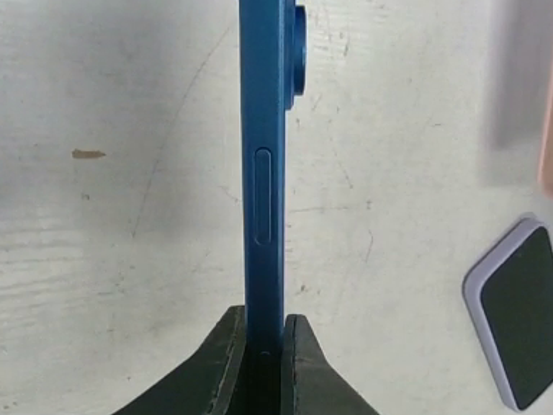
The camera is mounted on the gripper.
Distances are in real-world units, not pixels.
Q1. How far is pixel (294, 131) to pixel (339, 74)? No need to be exact.
A1. About 4 cm

Q2. Work out how much farther pixel (415, 324) lies from the camera than pixel (337, 211) does. No need to be exact.
A2. About 5 cm

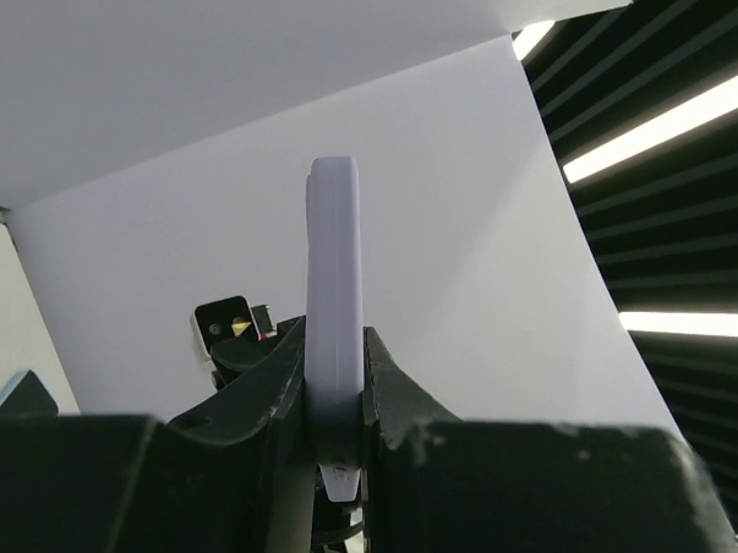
Q3. How far is pixel (665, 83) to pixel (142, 31)? No need to be exact.
A3. About 223 cm

Q4. Work out how much farther pixel (716, 97) lies from the camera than pixel (304, 266) does. No need to be exact.
A4. About 101 cm

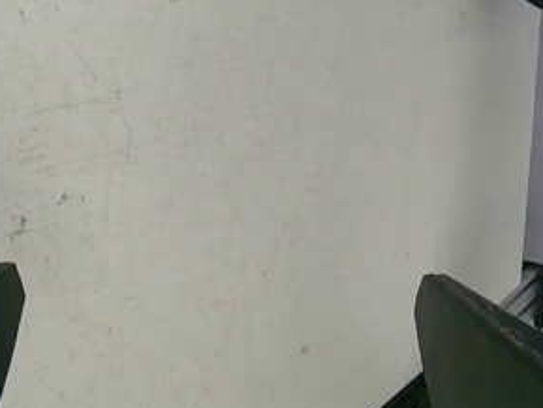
Q5. How far is pixel (117, 164) to pixel (104, 329)? No need to be exact.
A5. About 9 cm

Q6. Work out how much farther pixel (401, 126) lies from the camera than pixel (62, 0) does. No need to be exact.
A6. About 26 cm

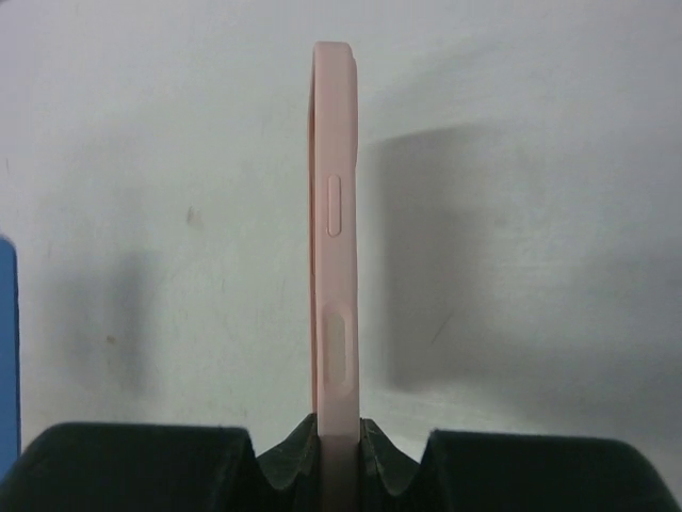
Q7. How far is pixel (106, 189) to pixel (250, 392)? No need to be exact.
A7. About 19 cm

Q8. Work out how much farther pixel (597, 336) lies from the camera than pixel (530, 459) does. No need to be exact.
A8. About 12 cm

